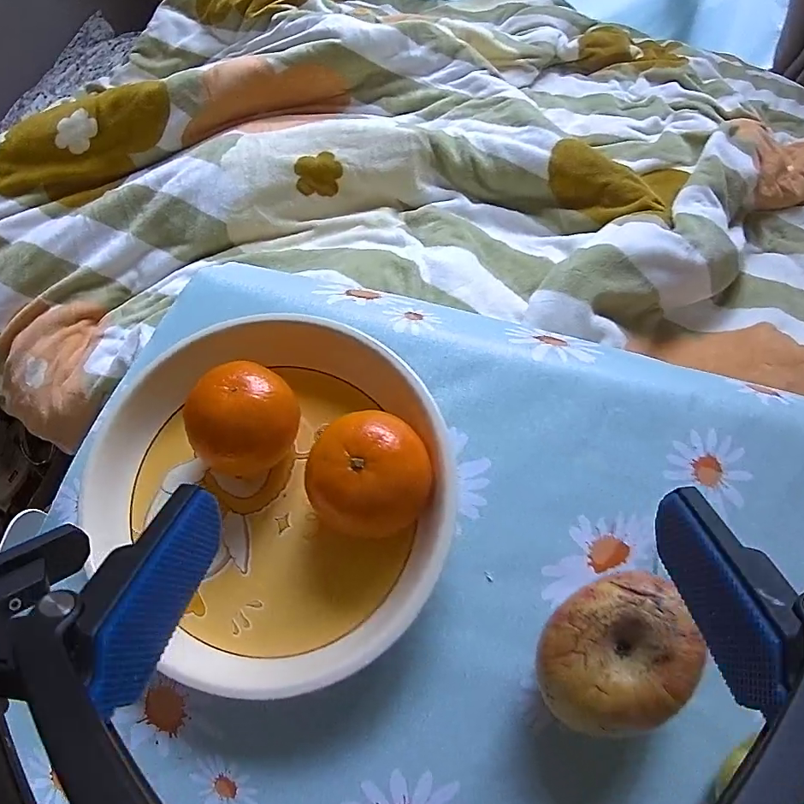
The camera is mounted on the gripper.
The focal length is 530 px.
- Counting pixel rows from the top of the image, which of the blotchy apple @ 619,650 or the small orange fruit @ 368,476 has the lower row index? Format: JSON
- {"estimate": "the small orange fruit"}
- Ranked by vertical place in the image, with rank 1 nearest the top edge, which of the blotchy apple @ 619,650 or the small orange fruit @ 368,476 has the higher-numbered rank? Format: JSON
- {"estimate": "the blotchy apple"}
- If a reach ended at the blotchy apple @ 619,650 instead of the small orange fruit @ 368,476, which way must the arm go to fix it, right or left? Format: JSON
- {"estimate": "left"}
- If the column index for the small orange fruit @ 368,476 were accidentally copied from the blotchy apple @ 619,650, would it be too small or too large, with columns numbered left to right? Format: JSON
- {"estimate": "too large"}
